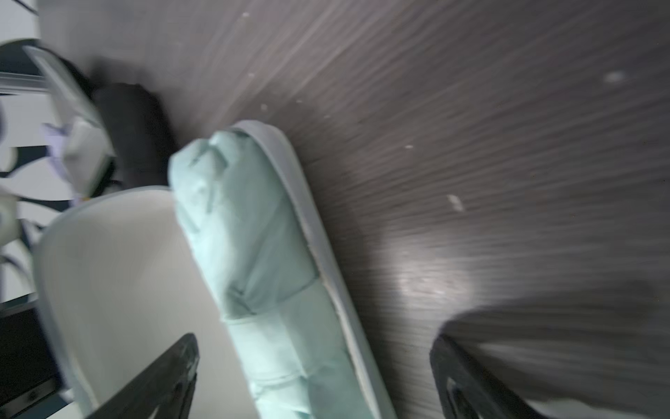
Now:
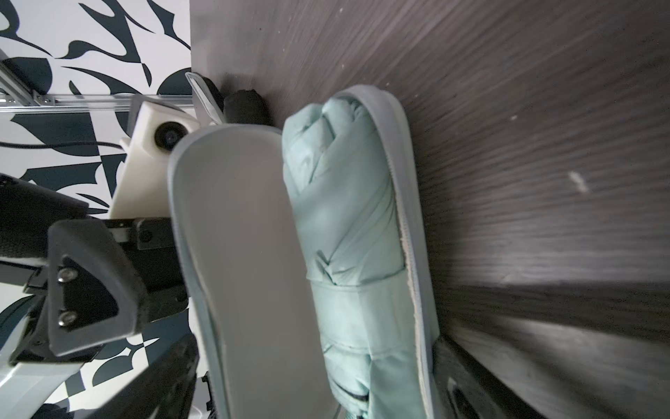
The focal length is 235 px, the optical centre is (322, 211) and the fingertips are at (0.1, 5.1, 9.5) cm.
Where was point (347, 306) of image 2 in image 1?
[270, 332]
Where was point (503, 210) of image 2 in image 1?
[405, 225]
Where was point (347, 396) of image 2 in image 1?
out of view
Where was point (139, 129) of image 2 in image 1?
out of view
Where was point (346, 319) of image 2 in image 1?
[272, 347]
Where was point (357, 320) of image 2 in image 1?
[284, 342]
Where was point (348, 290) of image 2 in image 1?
[268, 315]
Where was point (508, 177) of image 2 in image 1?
[407, 197]
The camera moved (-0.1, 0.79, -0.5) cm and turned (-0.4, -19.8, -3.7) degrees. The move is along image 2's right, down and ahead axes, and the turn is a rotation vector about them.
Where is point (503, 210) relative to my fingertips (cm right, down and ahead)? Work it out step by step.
Same point in image 1: (405, 225)
Lens distortion: small
Corrected for the turn = (405, 225) rotated by (0.4, 19.8, 3.7) degrees = (512, 236)
Shift in y = 236 - 210 = 26 px
Pixels from centre = 236 - 211 = 25 px
Depth = (focal length * move down - pixels from centre * move ahead) / shift = (235 * 0.79 - 25 * (-0.5)) / 26 = (185.65 - (-12.5)) / 26 = 198.15 / 26 = 7.6 cm
Right of the camera = (x - centre x) * depth / focal length = (503 - 322) * 7.6 / 235 = 5.9 cm
Down from the camera = (y - centre y) * depth / focal length = (210 - 211) * 7.6 / 235 = 0.0 cm
Offset = (right, down, depth) - fingertips = (5.9, 0.0, 7.6) - (0.1, 5.1, 9.5) = (5.8, -5.1, -1.9) cm
Is that point where the fingertips would close? no
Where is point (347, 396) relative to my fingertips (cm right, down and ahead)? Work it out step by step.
Same point in image 1: out of view, so can't triangulate
Estimated depth: about 10.0 cm
Right of the camera: about 1.1 cm
Down from the camera: about 7.3 cm
Offset = (right, down, depth) - fingertips = (1.1, 7.3, 10.0) - (0.1, 5.1, 9.5) = (1.0, 2.2, 0.5) cm
Is that point where the fingertips would close? no
